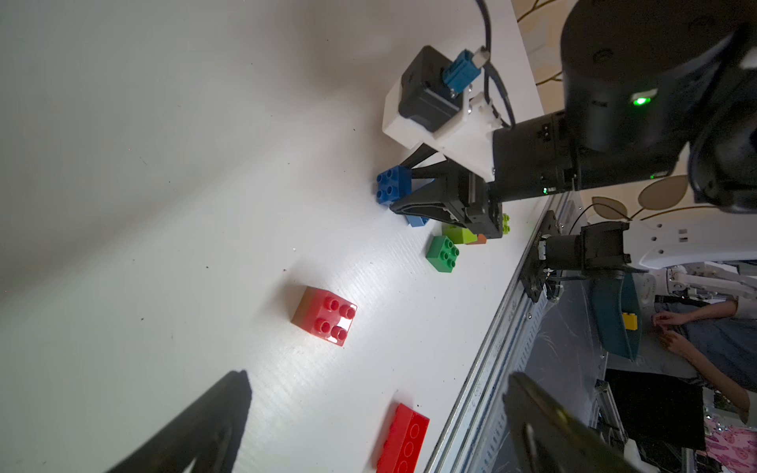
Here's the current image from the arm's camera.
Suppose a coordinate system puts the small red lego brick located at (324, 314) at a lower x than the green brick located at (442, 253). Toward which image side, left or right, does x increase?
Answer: Right.
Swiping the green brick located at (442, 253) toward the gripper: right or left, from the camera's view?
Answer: Left.
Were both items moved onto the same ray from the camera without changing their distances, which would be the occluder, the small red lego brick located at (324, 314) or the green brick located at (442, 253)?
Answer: The small red lego brick.
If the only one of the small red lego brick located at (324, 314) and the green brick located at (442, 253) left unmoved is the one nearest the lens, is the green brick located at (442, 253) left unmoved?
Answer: No.
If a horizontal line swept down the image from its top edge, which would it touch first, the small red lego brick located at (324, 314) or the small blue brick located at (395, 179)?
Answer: The small blue brick.
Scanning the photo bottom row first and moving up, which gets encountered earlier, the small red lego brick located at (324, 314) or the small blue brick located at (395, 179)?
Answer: The small red lego brick.
